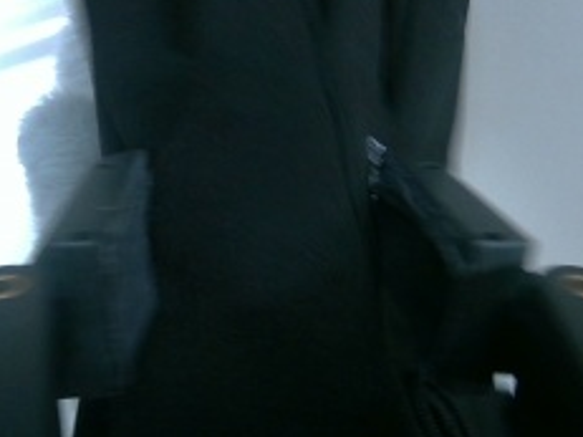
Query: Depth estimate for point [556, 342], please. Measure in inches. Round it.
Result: 3 inches
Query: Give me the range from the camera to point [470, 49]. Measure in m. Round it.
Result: 0.24 metres
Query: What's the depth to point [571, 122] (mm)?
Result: 247 millimetres
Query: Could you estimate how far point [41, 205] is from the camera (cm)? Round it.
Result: 18 centimetres
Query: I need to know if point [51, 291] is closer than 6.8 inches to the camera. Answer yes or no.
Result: Yes
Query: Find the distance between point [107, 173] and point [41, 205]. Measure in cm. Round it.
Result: 10 centimetres
